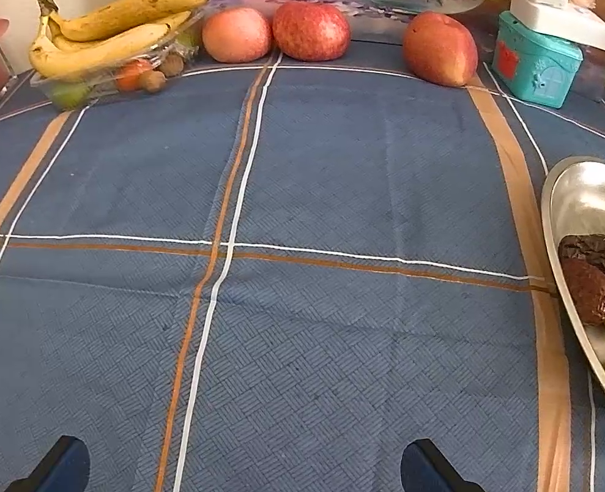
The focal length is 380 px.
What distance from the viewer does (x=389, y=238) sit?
22.2cm

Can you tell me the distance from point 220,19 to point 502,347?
0.365 meters

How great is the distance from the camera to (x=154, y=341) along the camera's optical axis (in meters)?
0.187

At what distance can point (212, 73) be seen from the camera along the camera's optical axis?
34.6cm

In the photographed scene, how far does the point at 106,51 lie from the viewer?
0.974 ft

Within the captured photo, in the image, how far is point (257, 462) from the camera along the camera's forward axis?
150 mm

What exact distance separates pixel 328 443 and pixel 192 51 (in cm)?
37.6

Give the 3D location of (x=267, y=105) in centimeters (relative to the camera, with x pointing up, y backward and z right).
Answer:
(11.9, -29.9, -2.5)

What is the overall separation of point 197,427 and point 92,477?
0.065m

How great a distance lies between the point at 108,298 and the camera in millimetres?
203

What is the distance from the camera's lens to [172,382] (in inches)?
6.82

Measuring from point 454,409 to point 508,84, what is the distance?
1.136 ft

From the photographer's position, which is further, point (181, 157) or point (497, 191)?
point (181, 157)

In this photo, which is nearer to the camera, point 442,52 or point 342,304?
point 342,304

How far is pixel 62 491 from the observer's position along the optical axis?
0.064 meters

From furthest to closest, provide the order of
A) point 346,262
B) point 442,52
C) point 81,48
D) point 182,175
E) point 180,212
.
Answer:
point 81,48
point 442,52
point 182,175
point 180,212
point 346,262

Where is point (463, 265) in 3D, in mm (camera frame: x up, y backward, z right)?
(-8, -211, 96)

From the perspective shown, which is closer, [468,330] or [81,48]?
[468,330]

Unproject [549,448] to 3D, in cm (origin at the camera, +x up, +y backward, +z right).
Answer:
(-9.5, -14.7, 13.8)

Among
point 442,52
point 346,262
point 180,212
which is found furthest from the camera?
point 442,52

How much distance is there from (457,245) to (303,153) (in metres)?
0.122

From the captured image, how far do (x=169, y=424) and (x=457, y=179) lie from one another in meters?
0.237

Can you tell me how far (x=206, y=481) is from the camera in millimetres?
144
